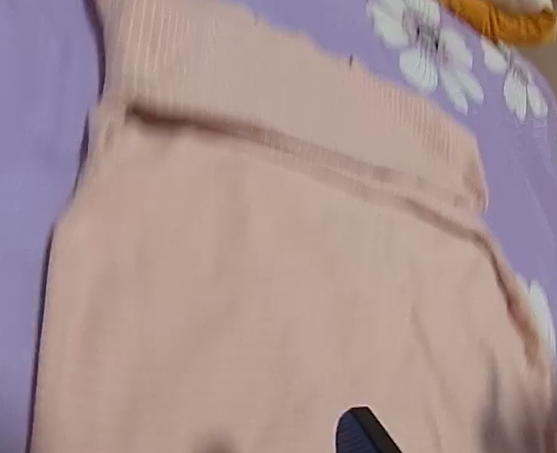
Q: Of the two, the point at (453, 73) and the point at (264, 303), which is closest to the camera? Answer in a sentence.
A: In the depth comparison of the point at (453, 73) and the point at (264, 303), the closer one is the point at (264, 303).
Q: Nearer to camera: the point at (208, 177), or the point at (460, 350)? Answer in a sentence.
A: Between the point at (208, 177) and the point at (460, 350), the one closer to the camera is the point at (208, 177).
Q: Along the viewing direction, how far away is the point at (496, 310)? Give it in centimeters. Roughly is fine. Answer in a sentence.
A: The camera sees the point at (496, 310) at a depth of 35 centimetres.
